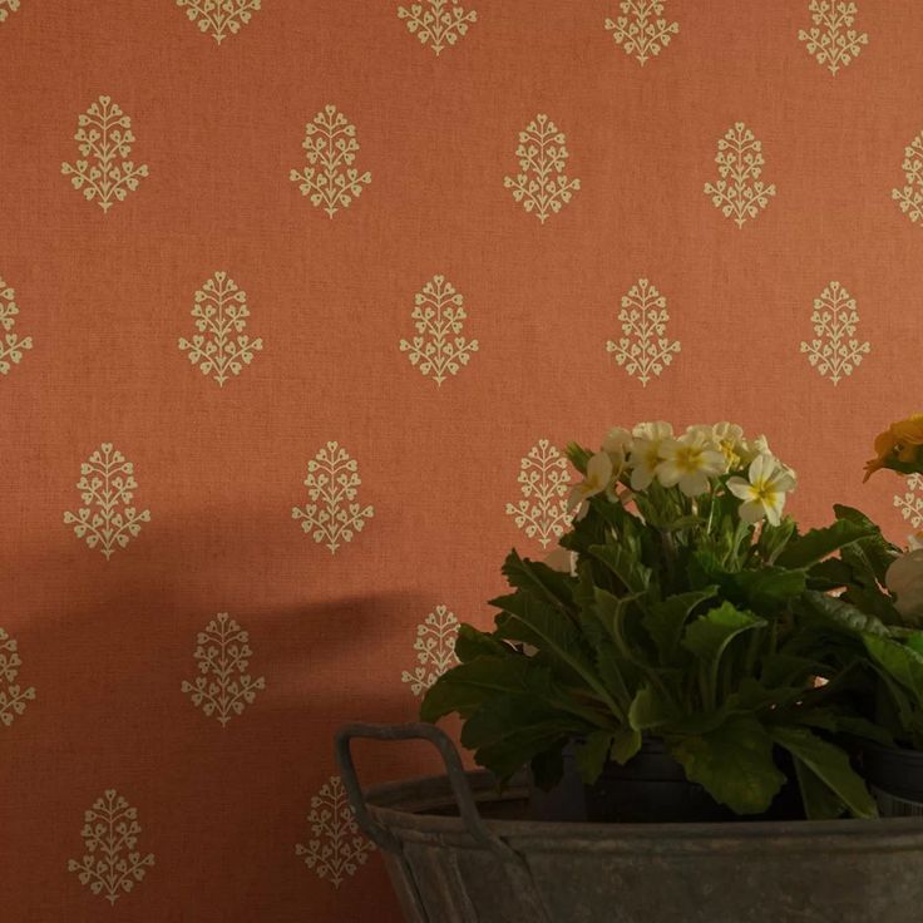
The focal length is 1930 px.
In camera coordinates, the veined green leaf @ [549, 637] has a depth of 36 inches.
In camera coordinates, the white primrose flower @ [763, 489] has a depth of 36 inches.
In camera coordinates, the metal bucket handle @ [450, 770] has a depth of 33 inches.
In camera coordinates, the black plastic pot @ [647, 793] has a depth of 35 inches.
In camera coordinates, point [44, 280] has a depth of 41 inches.
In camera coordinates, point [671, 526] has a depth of 36 inches.
